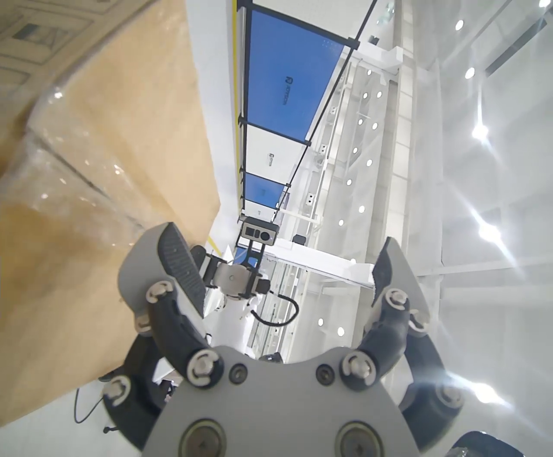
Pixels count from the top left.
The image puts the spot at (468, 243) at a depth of 12 ft.
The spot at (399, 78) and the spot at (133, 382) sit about 26 ft from each other.
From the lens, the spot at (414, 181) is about 17 ft away.
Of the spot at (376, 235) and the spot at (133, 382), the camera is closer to the spot at (133, 382).
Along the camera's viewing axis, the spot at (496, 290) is 10 ft out.
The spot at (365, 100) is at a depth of 23 ft.
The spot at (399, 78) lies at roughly 19 ft from the camera.
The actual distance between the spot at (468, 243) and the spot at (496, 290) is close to 3 ft.
